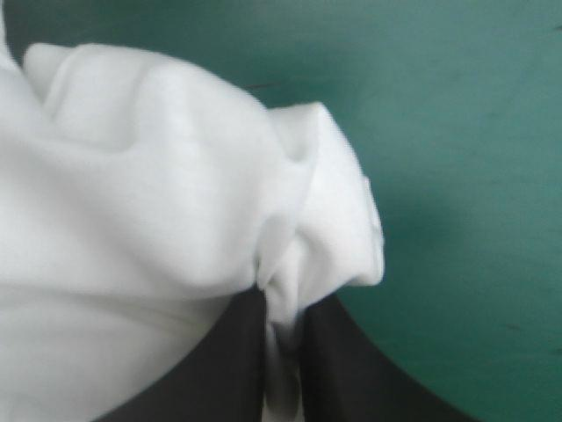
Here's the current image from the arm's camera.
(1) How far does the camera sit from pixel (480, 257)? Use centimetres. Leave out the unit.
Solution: 13
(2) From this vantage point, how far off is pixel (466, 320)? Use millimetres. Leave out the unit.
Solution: 139
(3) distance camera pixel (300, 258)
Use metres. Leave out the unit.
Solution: 0.10
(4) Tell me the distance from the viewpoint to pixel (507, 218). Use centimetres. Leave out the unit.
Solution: 13
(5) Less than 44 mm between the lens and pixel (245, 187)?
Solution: no
